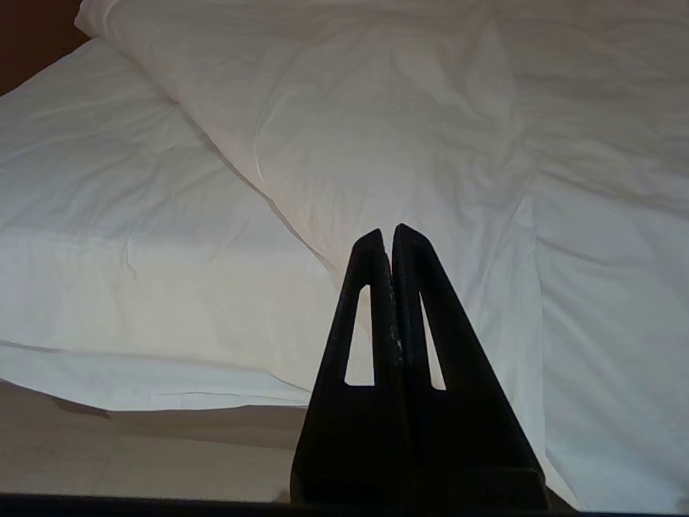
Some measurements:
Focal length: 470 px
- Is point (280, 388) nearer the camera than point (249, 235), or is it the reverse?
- point (249, 235)
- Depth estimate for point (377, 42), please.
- 61.5cm
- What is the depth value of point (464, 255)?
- 40.4cm
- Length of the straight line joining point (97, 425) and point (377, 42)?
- 88.4cm
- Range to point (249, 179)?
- 51.4cm
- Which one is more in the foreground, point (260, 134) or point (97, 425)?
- point (260, 134)
